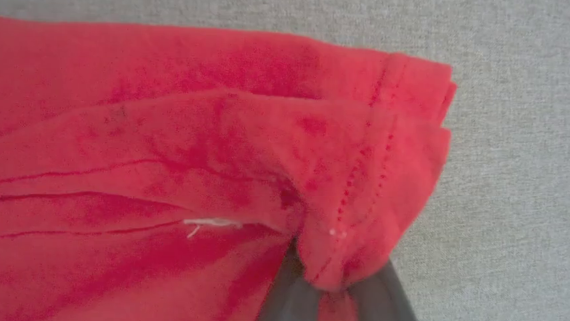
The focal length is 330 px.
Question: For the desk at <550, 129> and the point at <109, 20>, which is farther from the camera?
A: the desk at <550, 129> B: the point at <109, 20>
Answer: A

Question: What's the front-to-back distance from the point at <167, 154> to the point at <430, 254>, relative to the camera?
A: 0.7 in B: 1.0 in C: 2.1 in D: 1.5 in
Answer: D

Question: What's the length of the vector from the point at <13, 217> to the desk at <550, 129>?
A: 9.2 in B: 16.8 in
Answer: A

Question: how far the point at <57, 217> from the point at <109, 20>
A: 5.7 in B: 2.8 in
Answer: B

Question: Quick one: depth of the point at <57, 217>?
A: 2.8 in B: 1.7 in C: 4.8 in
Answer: C

